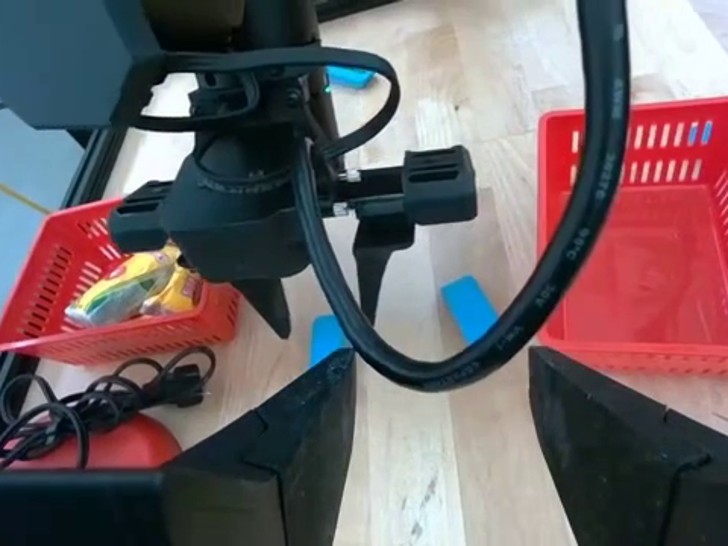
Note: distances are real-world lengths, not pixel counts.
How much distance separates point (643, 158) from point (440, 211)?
0.159 metres

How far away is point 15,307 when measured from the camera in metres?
0.335

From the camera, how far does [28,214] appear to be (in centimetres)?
210.7

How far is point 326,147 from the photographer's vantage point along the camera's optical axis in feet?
0.693

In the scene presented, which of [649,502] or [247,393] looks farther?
[247,393]

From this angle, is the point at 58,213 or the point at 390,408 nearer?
the point at 390,408

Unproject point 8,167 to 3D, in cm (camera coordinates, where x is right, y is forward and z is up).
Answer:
(-160.7, 231.3, 47.7)

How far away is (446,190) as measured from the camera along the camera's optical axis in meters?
0.211

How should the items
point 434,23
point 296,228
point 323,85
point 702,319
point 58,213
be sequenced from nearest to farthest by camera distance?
1. point 296,228
2. point 323,85
3. point 702,319
4. point 58,213
5. point 434,23

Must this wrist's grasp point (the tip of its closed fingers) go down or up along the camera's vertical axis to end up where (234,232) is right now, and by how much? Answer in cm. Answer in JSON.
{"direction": "up", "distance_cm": 3.5}

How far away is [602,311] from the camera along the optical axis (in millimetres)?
268

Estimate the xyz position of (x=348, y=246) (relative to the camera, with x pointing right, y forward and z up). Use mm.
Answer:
(-11, 352, 19)

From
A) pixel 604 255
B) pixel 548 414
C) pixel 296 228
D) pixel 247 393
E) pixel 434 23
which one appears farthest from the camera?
pixel 434 23

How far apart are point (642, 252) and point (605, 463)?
0.813ft

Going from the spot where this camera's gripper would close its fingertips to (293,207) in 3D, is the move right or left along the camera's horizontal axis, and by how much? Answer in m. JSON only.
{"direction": "left", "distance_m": 0.041}

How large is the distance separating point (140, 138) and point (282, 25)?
377 mm

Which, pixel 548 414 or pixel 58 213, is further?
pixel 58 213

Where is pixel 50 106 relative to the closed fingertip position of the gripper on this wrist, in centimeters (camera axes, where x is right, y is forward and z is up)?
(-10.6, 3.7, 6.8)

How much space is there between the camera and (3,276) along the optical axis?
6.293 ft

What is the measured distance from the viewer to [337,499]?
8.6 cm

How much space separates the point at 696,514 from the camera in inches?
2.07

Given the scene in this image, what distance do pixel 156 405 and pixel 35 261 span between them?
13.8 centimetres

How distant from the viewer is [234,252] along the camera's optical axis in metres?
0.186

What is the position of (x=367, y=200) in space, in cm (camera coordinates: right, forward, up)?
(0.2, 22.8, 3.3)

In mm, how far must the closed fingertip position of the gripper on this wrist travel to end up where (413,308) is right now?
200

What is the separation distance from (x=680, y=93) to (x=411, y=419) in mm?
300
